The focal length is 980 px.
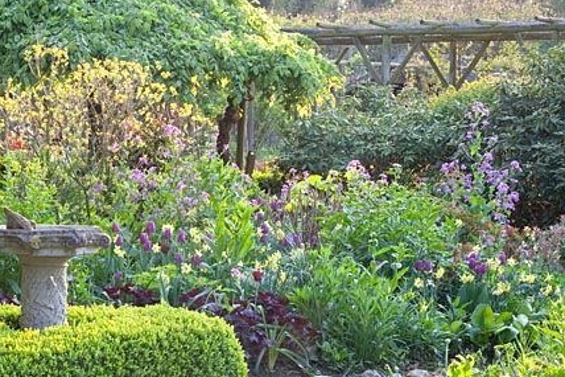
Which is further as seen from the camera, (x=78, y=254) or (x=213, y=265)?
(x=213, y=265)

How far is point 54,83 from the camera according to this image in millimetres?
7119

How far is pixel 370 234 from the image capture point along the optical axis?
621 centimetres

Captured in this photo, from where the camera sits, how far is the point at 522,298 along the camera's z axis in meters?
6.07

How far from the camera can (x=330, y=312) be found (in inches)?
214

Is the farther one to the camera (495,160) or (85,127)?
(495,160)

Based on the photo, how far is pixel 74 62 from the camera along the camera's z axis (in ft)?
26.3

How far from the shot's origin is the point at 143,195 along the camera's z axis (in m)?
6.13

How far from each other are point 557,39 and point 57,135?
10570 mm

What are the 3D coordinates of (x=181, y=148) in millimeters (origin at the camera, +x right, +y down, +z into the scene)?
(-667, -262, 6477)

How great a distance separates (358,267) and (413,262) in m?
0.57

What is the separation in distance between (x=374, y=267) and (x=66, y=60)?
3206 mm

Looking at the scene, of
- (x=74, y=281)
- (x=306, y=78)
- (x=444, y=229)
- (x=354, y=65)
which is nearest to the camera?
(x=74, y=281)

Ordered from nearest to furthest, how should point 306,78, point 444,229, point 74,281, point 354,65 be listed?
point 74,281
point 444,229
point 306,78
point 354,65

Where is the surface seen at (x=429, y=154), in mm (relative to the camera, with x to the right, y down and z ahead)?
(1562, -365, 10722)

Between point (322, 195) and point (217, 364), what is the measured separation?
3.00 m

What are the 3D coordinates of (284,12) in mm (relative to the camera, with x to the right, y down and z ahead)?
(50, -5923, 33488)

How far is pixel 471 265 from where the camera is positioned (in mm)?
6005

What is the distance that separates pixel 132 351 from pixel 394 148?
727 cm

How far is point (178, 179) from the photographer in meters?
6.31

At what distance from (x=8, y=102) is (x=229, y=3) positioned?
3500mm

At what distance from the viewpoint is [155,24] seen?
28.7 feet
